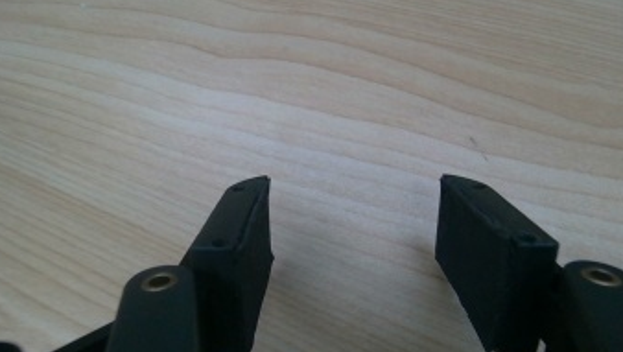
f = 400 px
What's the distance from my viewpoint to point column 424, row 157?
about 0.130 meters
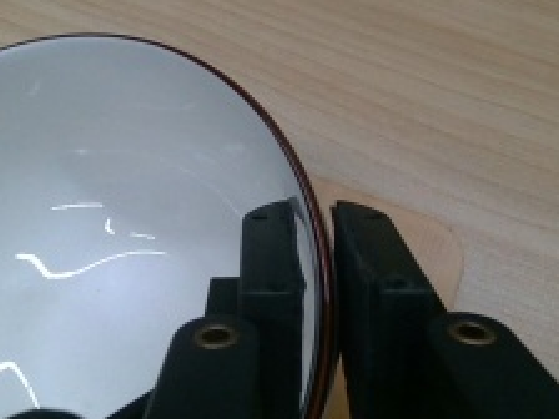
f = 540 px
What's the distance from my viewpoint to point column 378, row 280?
about 0.077 meters
